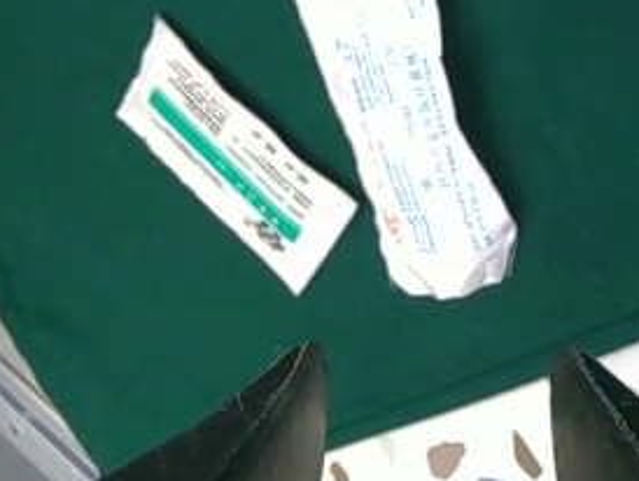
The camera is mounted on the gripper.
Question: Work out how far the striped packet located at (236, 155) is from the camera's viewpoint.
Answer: 31.4 cm

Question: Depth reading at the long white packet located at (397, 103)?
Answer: 25.8 cm

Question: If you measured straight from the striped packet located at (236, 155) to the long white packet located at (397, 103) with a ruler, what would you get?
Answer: 7.5 cm

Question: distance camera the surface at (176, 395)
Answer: 38.9 cm

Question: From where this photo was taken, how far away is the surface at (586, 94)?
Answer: 23.7 cm

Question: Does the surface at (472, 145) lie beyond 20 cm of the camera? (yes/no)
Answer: yes

